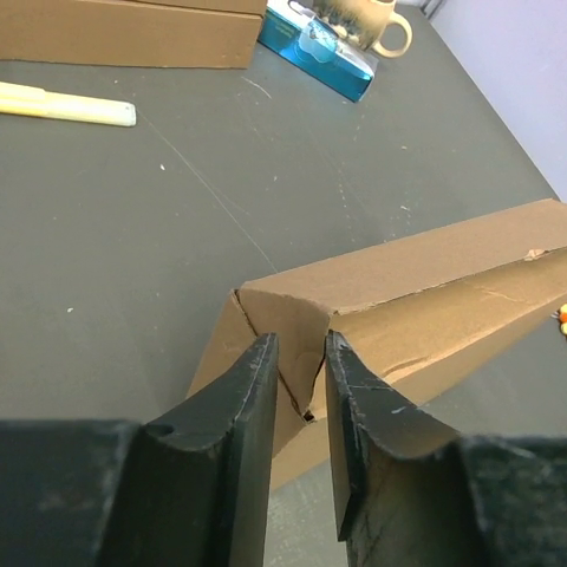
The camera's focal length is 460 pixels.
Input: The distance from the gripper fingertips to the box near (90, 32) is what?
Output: About 41.0cm straight-line.
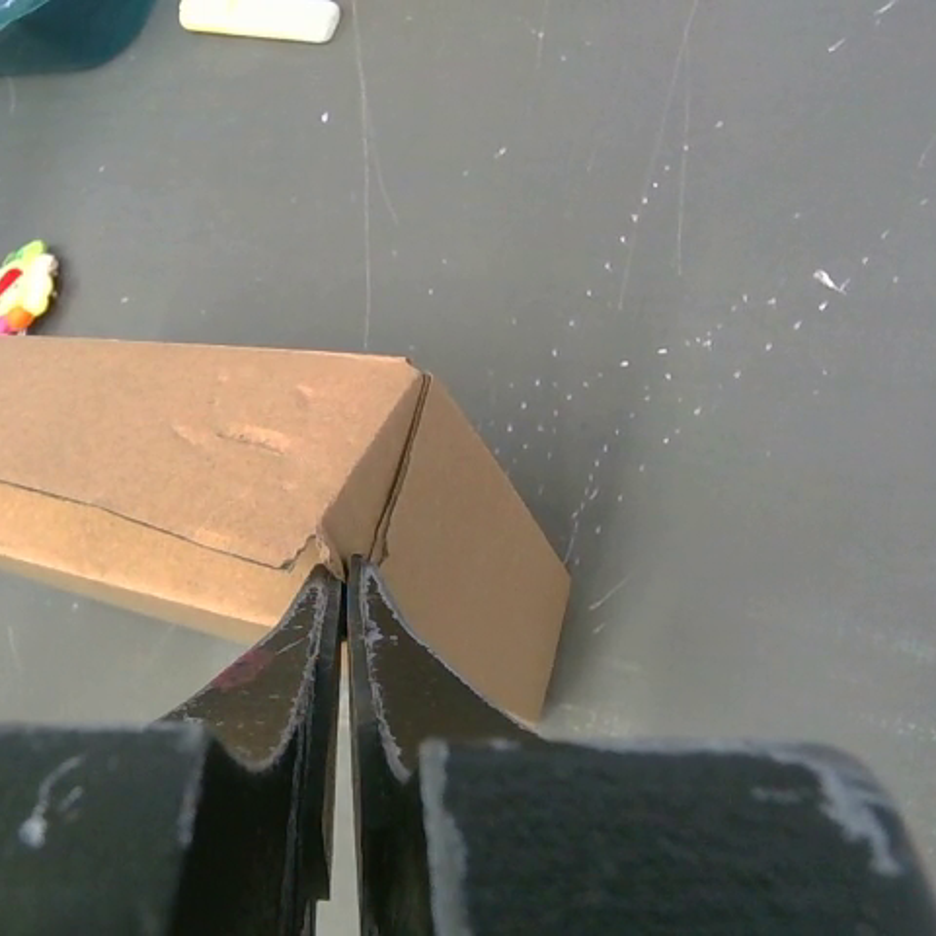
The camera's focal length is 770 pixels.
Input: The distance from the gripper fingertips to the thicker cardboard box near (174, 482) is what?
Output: About 3.8cm straight-line.
